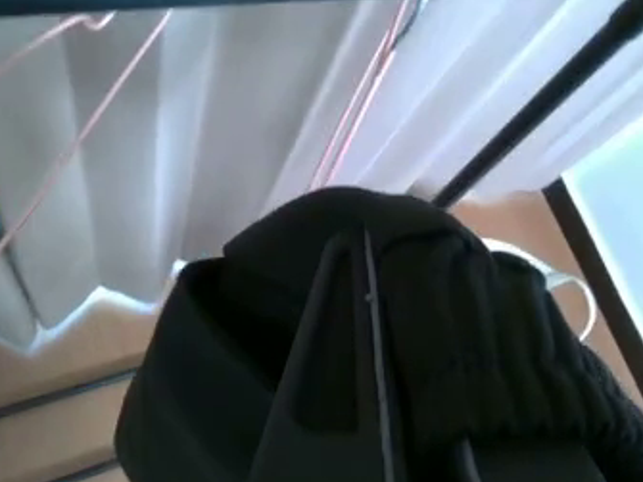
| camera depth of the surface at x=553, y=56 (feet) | 3.5 |
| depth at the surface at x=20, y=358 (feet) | 4.2 |
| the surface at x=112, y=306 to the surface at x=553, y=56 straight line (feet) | 3.3 |
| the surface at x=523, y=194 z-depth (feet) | 6.1 |
